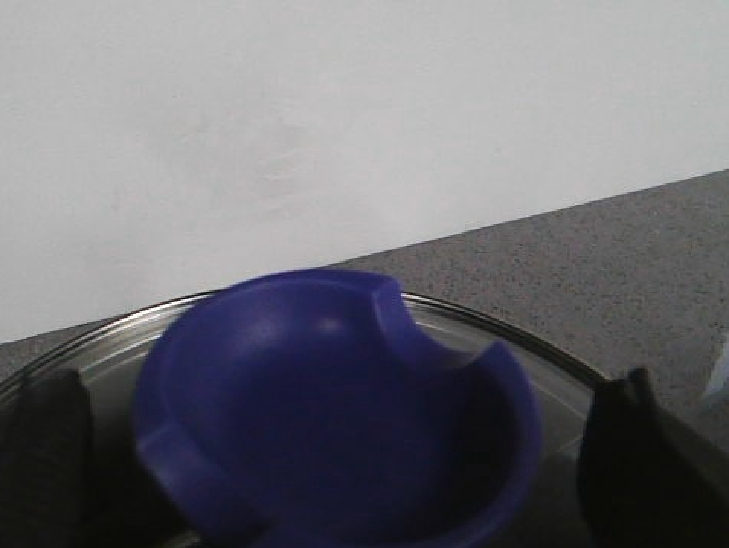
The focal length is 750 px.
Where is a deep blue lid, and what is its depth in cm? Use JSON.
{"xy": [340, 449], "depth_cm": 11.6}
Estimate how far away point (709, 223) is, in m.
0.54
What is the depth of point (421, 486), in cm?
11.1
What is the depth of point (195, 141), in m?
0.38
